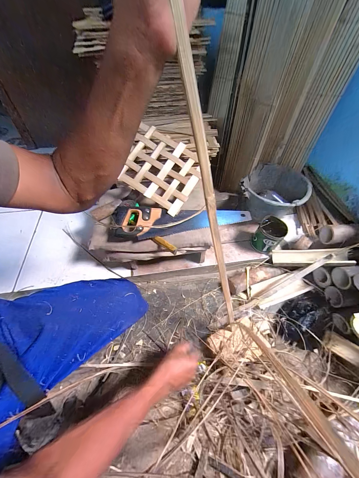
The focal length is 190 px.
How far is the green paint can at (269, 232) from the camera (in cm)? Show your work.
Edges: (281, 219), (256, 251)
Actual span ≈ 15.7 cm
Span in the image = √((281 - 256)² + (251 - 219)²) = 41 px
Distance = focal length × actual span / span in the image = 190 × 15.7 / 41 = 72.8 cm
